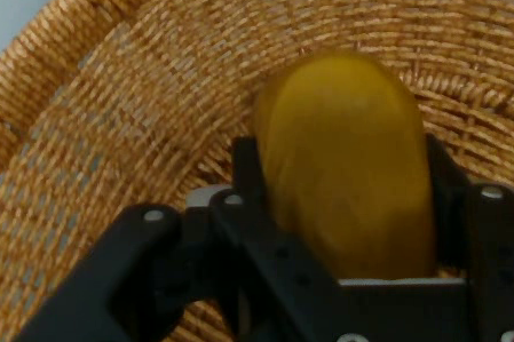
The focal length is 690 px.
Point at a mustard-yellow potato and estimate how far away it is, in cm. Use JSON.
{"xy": [340, 135], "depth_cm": 16.0}
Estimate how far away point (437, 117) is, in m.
0.232
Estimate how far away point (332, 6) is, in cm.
23.1
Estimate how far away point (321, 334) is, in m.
0.096
